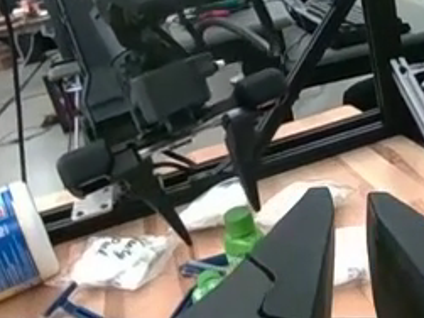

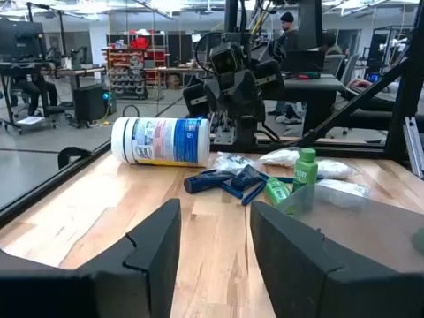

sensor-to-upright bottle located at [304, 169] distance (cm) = 37
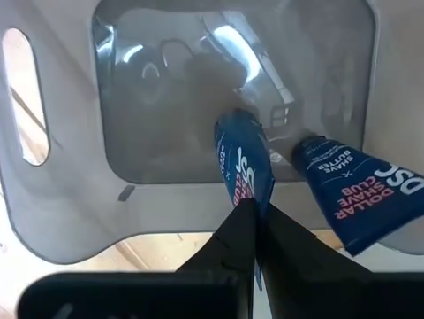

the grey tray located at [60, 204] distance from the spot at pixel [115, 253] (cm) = 5
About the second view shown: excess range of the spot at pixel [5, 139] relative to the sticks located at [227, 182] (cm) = 220
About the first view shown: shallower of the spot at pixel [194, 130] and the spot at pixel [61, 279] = spot at pixel [194, 130]
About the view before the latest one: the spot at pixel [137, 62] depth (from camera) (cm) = 364
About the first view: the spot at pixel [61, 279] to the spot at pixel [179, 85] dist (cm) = 31
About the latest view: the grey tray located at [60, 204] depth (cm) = 21
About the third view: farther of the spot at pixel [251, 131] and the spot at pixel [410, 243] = spot at pixel [410, 243]
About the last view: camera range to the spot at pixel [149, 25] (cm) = 18
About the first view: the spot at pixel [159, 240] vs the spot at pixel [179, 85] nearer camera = spot at pixel [179, 85]
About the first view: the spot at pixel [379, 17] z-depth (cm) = 67
